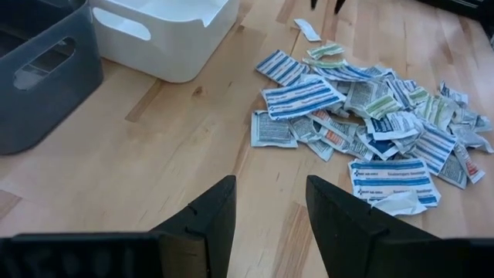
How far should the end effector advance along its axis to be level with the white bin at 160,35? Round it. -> 0.15 metres.
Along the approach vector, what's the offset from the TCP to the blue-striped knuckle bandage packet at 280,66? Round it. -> 0.24 metres.
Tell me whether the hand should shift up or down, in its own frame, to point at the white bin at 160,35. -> Up.
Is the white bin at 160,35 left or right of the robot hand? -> Left.
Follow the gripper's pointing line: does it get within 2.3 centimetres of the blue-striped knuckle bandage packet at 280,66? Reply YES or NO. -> NO.
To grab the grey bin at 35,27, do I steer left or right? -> Left.
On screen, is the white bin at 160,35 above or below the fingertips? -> Above.
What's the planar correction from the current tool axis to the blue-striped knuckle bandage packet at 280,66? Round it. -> Right 0.03 metres / up 0.04 metres.
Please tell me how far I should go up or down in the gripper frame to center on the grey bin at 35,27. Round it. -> Up 0.08 metres.
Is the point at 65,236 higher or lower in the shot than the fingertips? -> Lower.
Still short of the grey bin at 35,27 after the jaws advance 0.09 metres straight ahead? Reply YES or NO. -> YES.
